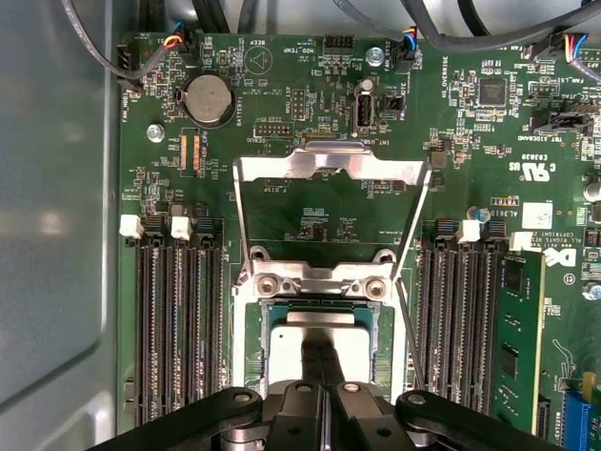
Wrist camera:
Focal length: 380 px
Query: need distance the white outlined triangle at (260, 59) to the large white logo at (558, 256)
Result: roughly 16.0 centimetres
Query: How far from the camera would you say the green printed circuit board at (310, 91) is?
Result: Somewhere near 16.8 centimetres.
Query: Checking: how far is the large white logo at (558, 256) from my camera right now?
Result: Maybe 16.9 centimetres.
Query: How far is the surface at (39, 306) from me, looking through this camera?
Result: Approximately 12.3 centimetres.
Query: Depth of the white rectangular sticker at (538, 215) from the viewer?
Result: The depth is 16.9 centimetres.
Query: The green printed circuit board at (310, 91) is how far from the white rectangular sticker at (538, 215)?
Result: It comes to 11.6 centimetres.
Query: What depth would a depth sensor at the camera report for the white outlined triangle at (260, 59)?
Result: Roughly 16.7 centimetres.
